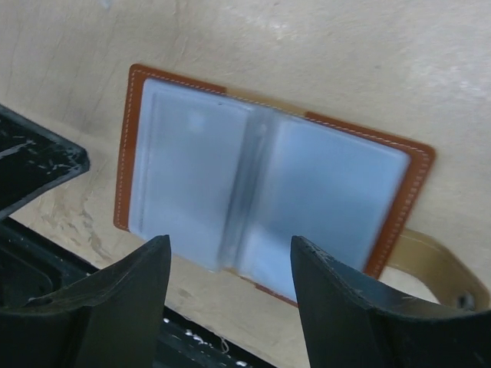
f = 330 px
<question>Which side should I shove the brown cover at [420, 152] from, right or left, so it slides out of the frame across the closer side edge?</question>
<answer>left</answer>
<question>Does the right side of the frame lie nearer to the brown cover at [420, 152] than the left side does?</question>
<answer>yes</answer>
